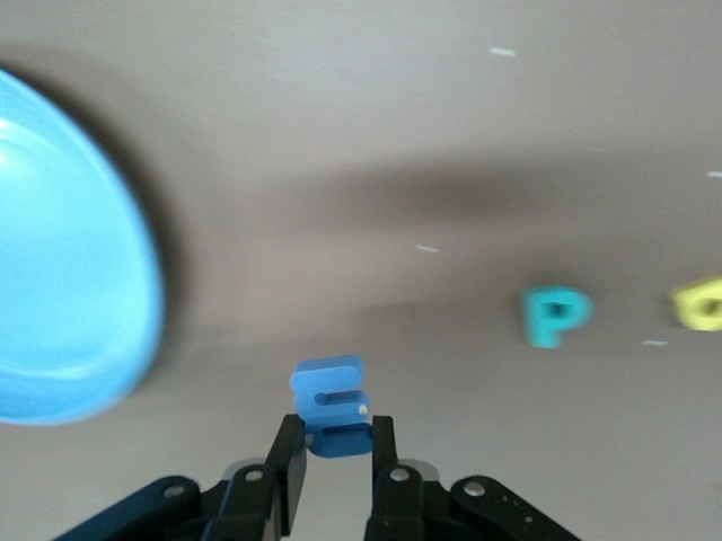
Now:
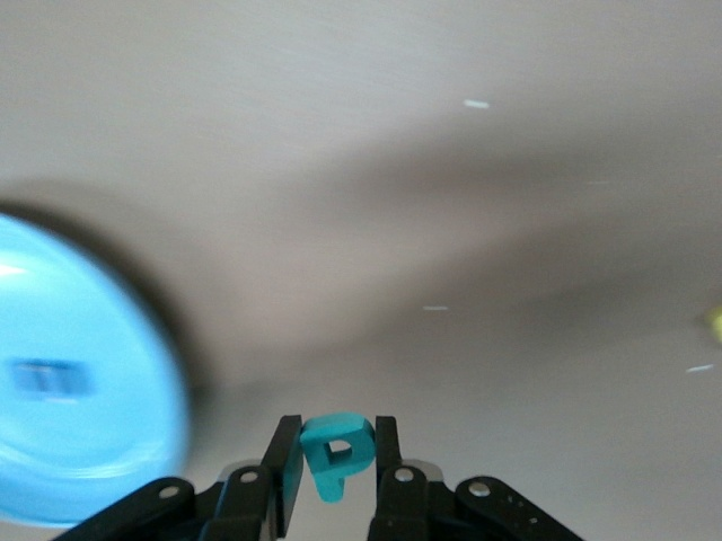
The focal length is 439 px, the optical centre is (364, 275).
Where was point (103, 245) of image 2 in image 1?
[104, 131]
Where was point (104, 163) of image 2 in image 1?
[121, 45]
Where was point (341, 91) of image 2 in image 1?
[378, 17]
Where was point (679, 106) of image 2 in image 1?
[683, 93]
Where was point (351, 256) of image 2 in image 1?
[356, 185]
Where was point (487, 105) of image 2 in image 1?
[513, 58]
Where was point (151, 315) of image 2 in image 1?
[141, 214]
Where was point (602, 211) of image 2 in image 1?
[597, 181]
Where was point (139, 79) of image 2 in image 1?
out of view
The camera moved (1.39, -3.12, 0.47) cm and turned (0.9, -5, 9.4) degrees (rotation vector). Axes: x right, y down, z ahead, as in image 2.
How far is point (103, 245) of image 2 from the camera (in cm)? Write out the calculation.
In image 1: (104, 131)
Lens distortion: small
With the camera's turn undone = (104, 131) rotated by (-0.9, 5, -9.4) degrees = (136, 184)
Shift in y = 184 - 245 = -61 px
Pixels from centre = 184 - 275 = -91 px
Depth = (focal length * move down - pixels from centre * move ahead) / shift = (439 * (-3.12) - (-91) * 0.47) / (-61) = (-1369.68 - (-42.77)) / (-61) = -1326.91 / (-61) = 21.8 cm
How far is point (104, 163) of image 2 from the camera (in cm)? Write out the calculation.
In image 1: (121, 45)
Lens distortion: small
With the camera's turn undone = (121, 45) rotated by (-0.9, 5, -9.4) degrees = (139, 101)
Shift in y = 101 - 163 = -62 px
Pixels from centre = 101 - 275 = -174 px
Depth = (focal length * move down - pixels from centre * move ahead) / shift = (439 * (-3.12) - (-174) * 0.47) / (-62) = (-1369.68 - (-81.78)) / (-62) = -1287.9 / (-62) = 20.8 cm
